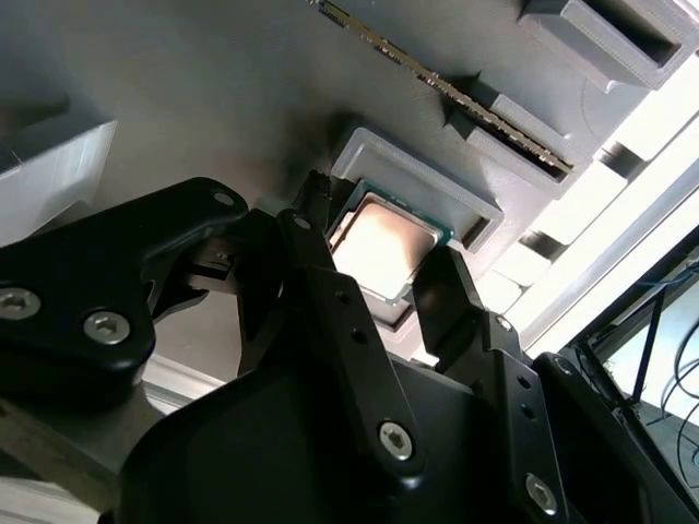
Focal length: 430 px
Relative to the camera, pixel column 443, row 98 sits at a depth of 136mm.
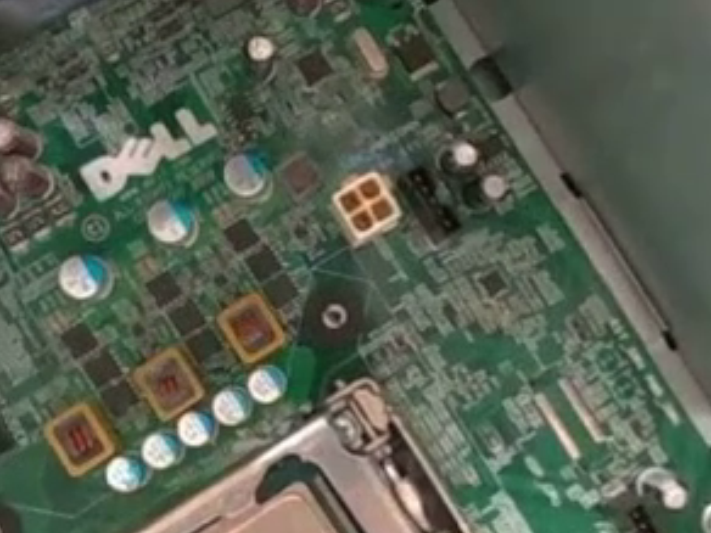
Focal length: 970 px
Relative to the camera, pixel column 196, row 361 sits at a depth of 186mm.
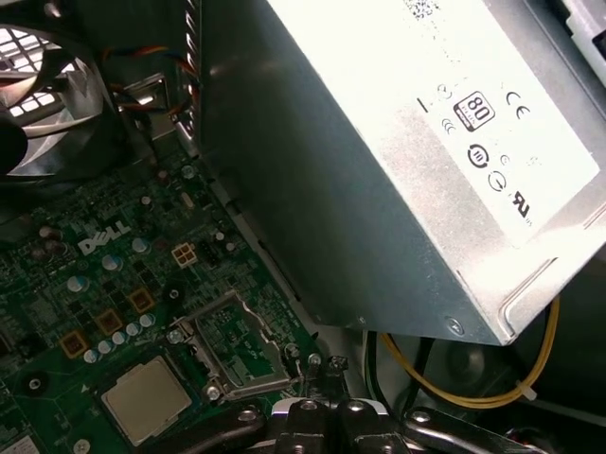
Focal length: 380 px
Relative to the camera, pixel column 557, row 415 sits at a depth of 205mm.
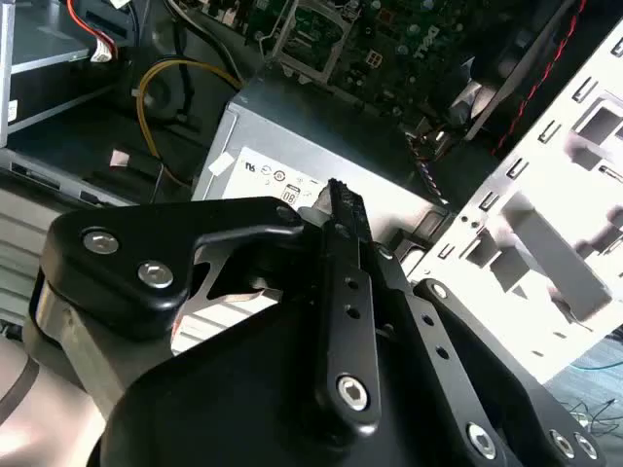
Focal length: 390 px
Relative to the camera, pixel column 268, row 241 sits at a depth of 109mm.
